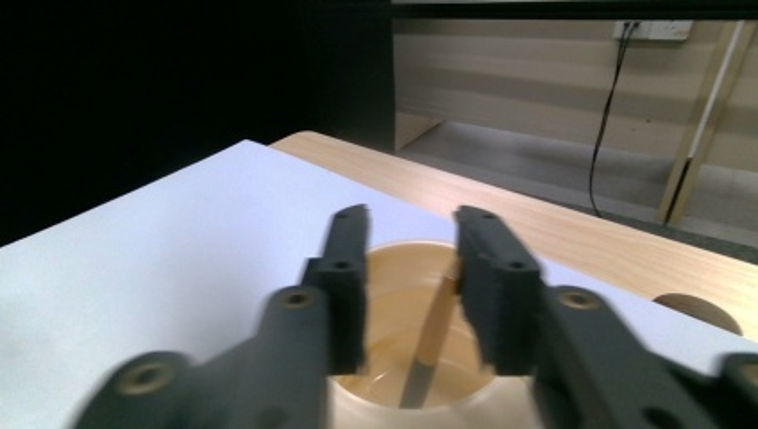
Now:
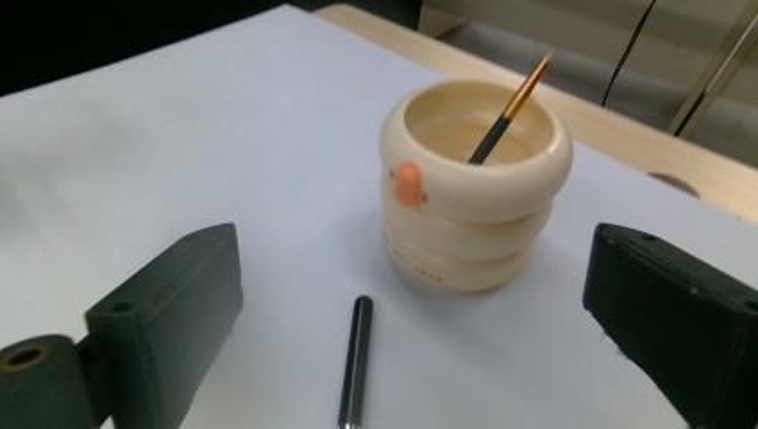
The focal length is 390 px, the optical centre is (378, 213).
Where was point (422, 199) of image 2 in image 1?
out of view
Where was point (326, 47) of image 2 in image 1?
[282, 183]
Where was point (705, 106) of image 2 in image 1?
[693, 175]
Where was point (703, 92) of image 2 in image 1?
[687, 160]
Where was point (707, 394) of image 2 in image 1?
on the gripper
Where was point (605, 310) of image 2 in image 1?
on the gripper
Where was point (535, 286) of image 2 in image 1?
out of view
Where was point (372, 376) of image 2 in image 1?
out of view
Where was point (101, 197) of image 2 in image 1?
out of view
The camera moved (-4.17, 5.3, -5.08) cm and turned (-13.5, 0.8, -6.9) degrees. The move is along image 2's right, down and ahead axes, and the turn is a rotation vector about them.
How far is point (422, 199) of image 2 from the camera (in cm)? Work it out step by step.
Match in image 1: out of view, so can't triangulate
Depth ≈ 18.9 cm
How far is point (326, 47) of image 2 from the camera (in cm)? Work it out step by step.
Match in image 1: (282, 183)
Lens distortion: small
Corrected for the turn = (282, 183) rotated by (13.5, -0.8, 6.9) degrees = (281, 74)
Shift in x = 281 - 326 = -45 px
Pixels from centre = 281 - 378 = -97 px
Depth = (focal length · move right - pixels from centre · move ahead) / shift = (390 · (-4.17) - (-97) · (-5.08)) / (-45) = (-1626.3 - 492.76) / (-45) = -2119.06 / (-45) = 47.1 cm
